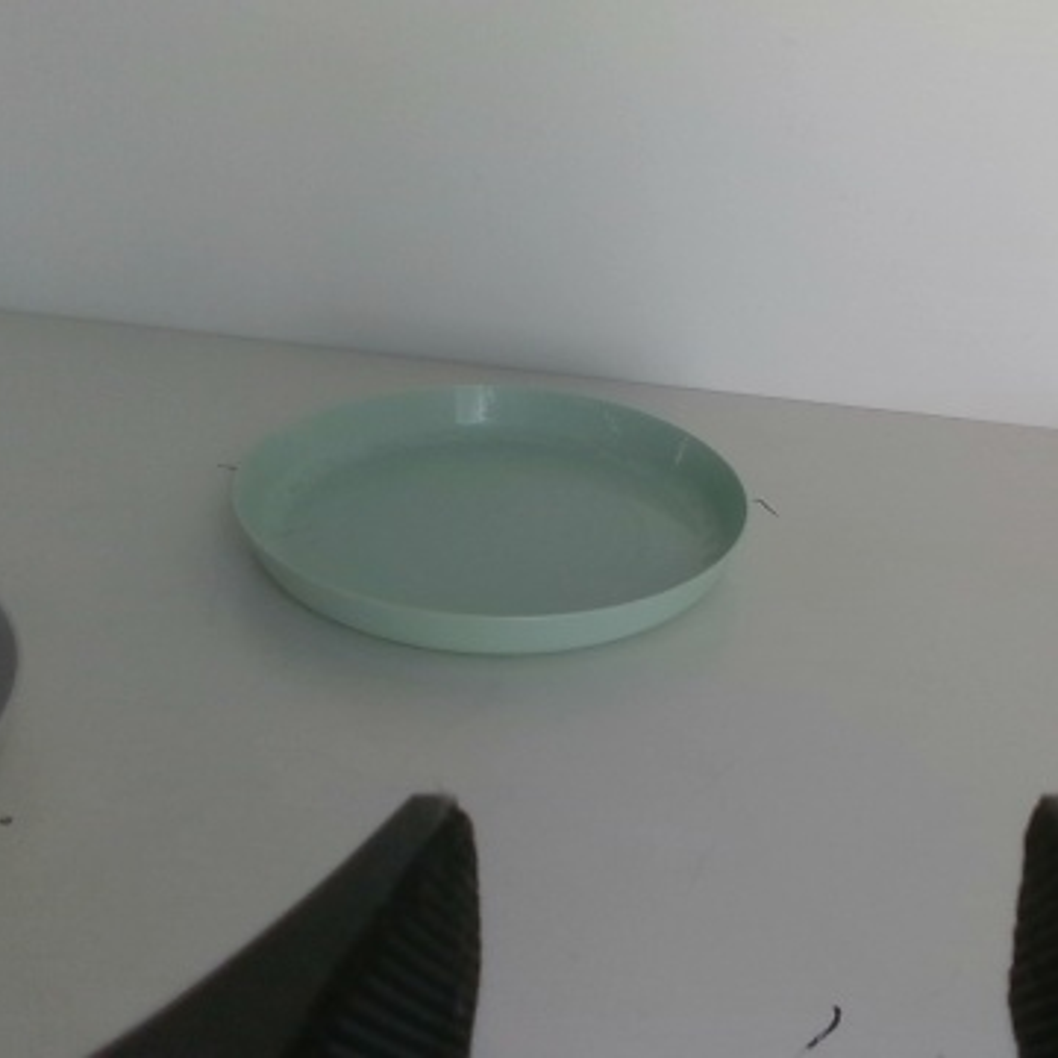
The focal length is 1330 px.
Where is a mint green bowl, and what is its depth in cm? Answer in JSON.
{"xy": [492, 521], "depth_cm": 49.7}
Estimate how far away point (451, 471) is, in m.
0.531
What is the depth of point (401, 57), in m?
0.580
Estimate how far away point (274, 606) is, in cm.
43.6
